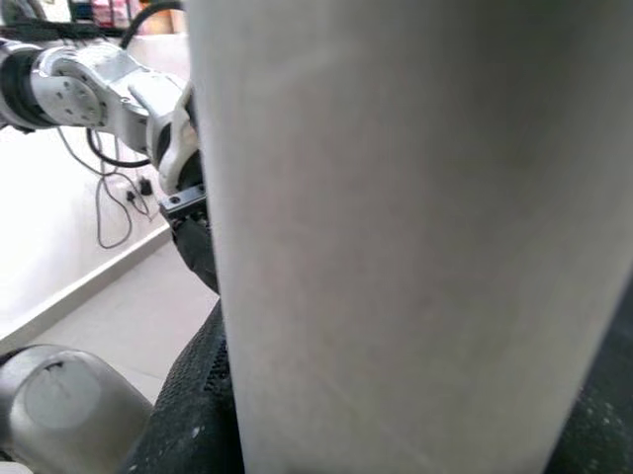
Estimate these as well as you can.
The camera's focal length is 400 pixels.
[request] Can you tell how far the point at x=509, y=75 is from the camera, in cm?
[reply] The point at x=509, y=75 sits about 4.0 cm away.
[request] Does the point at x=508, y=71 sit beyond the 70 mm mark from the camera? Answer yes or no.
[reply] no
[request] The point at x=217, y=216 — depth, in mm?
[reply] About 57 mm from the camera.
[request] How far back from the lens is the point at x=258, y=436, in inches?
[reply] That's 2.5 in.
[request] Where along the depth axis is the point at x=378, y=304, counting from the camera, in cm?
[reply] Approximately 5.1 cm.
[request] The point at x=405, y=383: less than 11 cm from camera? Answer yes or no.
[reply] yes
